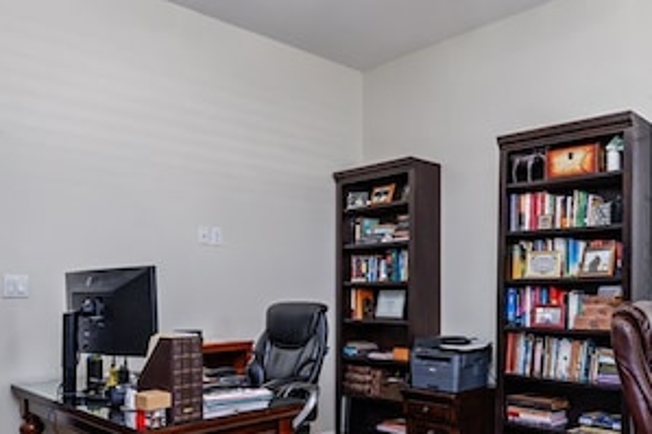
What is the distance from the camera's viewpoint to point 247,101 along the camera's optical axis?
4.37m

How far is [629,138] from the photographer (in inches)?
122

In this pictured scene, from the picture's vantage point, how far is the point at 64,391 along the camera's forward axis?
2.80 metres

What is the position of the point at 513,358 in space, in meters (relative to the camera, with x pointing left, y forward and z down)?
(-1.09, 3.46, 0.82)

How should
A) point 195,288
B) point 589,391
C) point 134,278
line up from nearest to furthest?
1. point 134,278
2. point 589,391
3. point 195,288

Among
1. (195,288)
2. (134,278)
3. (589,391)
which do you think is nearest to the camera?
(134,278)

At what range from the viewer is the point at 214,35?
426cm

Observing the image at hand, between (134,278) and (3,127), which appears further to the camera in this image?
(3,127)

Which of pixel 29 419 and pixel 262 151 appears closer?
pixel 29 419

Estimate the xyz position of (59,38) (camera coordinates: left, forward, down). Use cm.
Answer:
(138, 363, -92)

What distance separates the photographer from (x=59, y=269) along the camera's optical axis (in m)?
3.47

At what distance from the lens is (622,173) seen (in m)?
3.09

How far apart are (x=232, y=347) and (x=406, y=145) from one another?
1.94m

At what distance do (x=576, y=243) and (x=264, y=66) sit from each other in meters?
2.42

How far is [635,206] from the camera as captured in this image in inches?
120

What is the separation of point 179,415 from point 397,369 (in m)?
2.29

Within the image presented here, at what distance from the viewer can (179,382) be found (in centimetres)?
222

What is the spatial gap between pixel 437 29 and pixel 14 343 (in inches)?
124

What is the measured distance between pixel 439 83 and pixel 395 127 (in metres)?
0.48

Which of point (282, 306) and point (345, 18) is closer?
point (282, 306)

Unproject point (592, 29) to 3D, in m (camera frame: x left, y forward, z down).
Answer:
(-1.55, 3.61, -1.07)

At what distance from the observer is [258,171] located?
4379mm

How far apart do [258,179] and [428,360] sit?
5.56 feet
